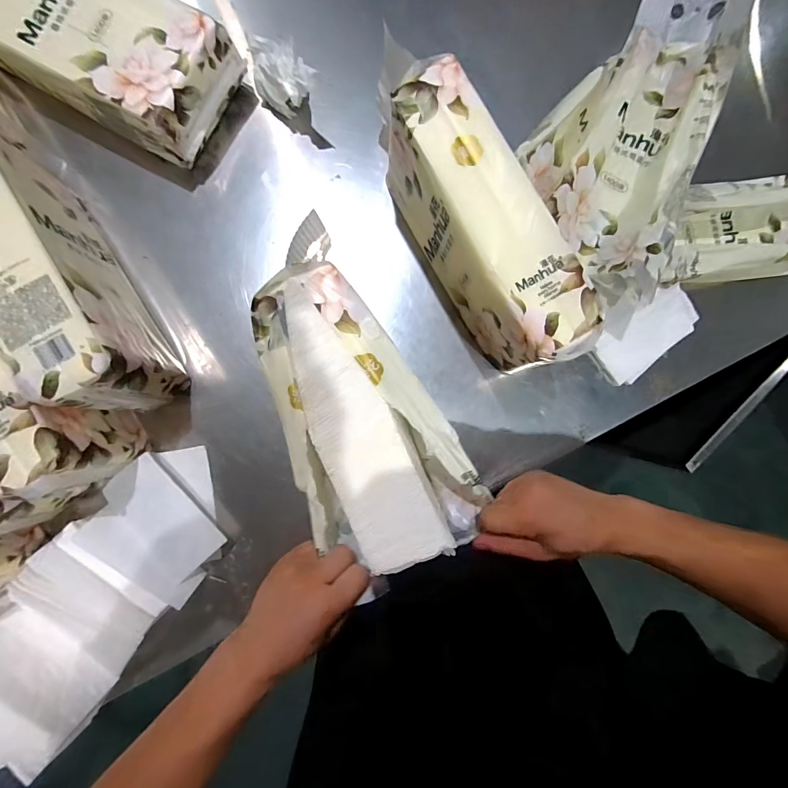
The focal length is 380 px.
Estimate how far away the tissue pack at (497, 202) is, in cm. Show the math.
Endpoints: (384, 32), (574, 358)
True span ≈ 48.2 cm
Span in pixels = sqrt((574 - 384)^2 + (358 - 32)^2) = 377 px
Depth = focal length * true span / span in pixels = 380 * 48.2 / 377 = 48.6 cm
